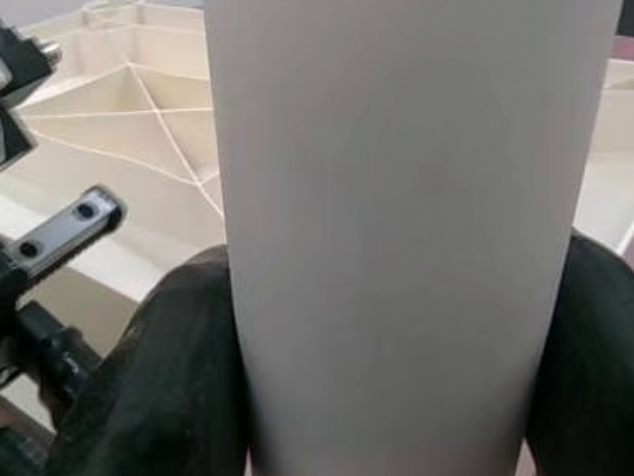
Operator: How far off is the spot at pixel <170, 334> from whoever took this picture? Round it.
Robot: Roughly 7 cm
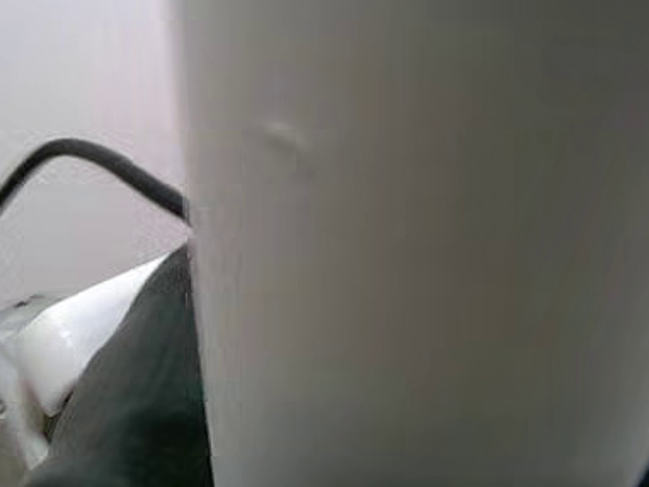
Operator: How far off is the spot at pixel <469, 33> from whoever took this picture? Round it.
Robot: Roughly 5 cm
